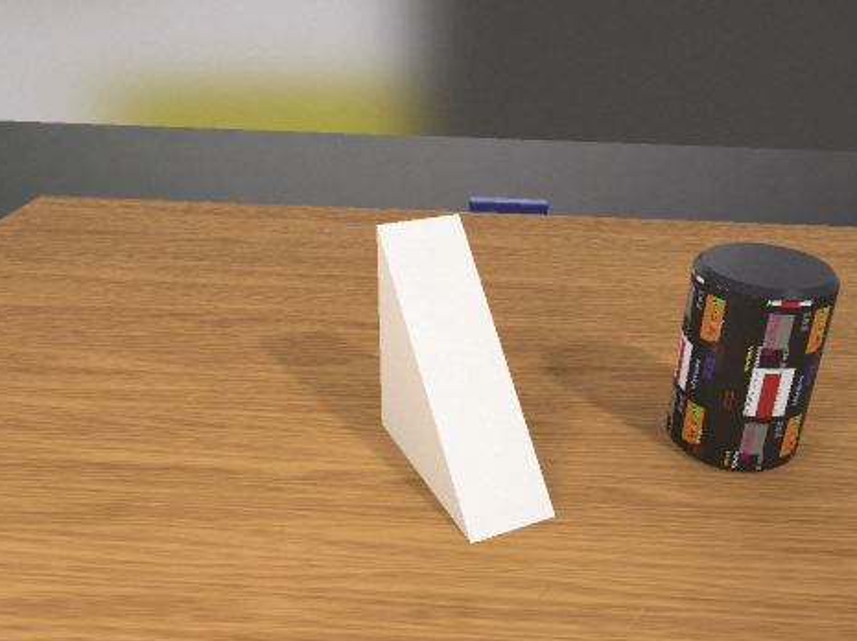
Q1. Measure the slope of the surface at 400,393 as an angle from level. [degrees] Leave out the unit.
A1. 90

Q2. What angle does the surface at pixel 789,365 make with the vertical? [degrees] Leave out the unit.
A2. 0

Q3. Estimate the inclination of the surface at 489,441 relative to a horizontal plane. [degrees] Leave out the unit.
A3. 47

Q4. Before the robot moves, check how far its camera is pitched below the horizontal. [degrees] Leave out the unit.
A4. 26

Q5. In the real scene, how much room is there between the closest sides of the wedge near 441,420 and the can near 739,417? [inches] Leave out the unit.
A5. 3.7

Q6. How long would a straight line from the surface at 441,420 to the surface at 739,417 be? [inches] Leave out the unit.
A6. 6.2

